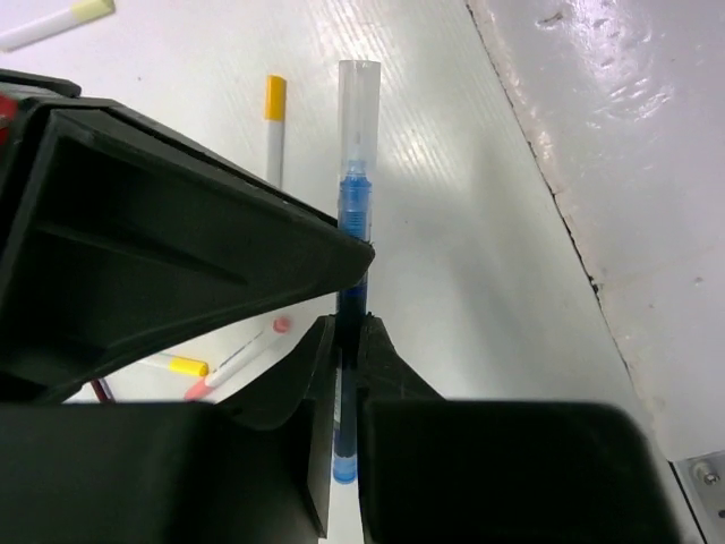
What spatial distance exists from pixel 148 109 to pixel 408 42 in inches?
8.25

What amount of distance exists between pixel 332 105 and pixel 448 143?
8.5cm

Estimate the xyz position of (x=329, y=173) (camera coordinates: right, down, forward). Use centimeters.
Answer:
(-2.7, -7.1, 32.0)

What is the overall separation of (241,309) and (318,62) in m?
0.244

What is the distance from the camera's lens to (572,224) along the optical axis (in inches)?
10.99

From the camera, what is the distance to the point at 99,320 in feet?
0.366

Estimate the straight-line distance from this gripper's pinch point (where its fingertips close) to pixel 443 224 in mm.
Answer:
174

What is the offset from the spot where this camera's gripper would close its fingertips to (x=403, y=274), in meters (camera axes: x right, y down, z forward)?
(0.033, -0.017, 0.169)

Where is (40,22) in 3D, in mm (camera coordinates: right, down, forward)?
(-266, -204, 360)

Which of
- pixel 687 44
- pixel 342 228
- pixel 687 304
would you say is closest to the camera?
pixel 342 228

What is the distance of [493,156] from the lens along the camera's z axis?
0.288 metres

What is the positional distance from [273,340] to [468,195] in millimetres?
186

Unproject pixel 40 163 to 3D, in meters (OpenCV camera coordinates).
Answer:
(-0.064, -0.021, 0.087)

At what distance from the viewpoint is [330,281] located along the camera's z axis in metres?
0.124

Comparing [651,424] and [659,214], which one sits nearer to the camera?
[659,214]

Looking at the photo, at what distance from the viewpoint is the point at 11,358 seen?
0.341 ft

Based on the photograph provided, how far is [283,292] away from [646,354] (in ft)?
0.852

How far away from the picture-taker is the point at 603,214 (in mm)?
272

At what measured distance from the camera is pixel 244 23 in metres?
0.316

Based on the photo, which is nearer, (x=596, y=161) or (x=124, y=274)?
(x=124, y=274)

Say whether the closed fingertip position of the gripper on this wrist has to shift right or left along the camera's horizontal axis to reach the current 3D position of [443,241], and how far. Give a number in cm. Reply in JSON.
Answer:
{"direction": "right", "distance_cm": 6.0}

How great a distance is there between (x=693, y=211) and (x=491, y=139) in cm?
12.6

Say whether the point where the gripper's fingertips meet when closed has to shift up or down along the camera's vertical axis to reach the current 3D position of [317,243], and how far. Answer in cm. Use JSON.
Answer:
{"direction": "up", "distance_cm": 2.6}

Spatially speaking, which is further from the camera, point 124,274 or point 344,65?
point 344,65

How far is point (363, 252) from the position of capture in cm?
12.4

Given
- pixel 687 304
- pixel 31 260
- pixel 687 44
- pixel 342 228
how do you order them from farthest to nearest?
pixel 687 304 → pixel 687 44 → pixel 342 228 → pixel 31 260

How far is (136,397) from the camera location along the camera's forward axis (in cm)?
40.6
